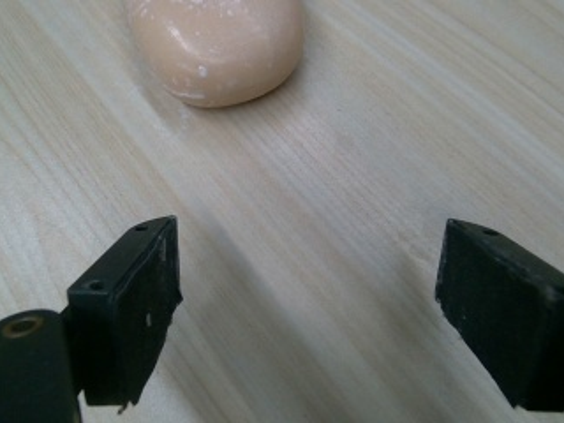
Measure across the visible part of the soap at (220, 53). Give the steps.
Physical span ≈ 5.3 cm
Endpoints: (141, 53), (300, 53)
Apparent span = 300 − 141 = 159 px
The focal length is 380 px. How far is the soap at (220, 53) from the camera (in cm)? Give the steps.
Distance from the camera = focal length × physical span / apparent span = 380 × 5.3 / 159 = 12.7 cm
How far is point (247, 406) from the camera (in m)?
0.108
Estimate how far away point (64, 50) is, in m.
0.145
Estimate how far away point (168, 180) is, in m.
0.128
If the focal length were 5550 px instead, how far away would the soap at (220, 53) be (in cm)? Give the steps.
Distance from the camera = focal length × physical span / apparent span = 5550 × 5.3 / 159 = 185.0 cm
